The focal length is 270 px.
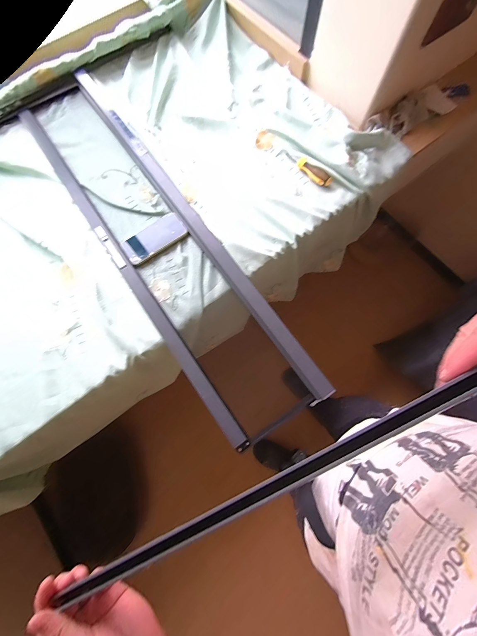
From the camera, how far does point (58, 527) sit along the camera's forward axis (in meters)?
1.223

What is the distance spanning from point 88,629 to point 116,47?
4.180 feet

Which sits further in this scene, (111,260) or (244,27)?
(244,27)

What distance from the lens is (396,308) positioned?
1858mm

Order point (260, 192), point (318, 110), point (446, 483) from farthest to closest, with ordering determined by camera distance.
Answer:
point (318, 110) > point (260, 192) > point (446, 483)

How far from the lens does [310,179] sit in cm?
73.7

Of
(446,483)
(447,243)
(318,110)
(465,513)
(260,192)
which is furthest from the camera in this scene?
(447,243)

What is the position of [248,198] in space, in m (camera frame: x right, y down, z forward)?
(0.026, -0.319, 0.725)

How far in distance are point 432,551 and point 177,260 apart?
0.651m

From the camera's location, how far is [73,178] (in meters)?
0.744

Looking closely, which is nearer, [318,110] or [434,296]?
[318,110]

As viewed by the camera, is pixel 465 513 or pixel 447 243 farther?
pixel 447 243

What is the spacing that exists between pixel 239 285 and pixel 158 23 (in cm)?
90.2

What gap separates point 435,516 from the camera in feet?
0.833

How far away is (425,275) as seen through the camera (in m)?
1.664

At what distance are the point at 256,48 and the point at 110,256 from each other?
0.807 m

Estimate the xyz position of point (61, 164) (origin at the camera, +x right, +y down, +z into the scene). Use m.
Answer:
(-0.492, -0.427, 0.754)

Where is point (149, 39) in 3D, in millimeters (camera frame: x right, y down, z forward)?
(-284, -890, 866)

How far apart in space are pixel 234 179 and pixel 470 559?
80.7 centimetres

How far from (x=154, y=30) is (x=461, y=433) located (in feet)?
4.205

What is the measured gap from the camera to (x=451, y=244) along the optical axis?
1.464 metres

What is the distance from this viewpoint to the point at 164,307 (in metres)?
0.647

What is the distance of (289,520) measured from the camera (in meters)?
0.572
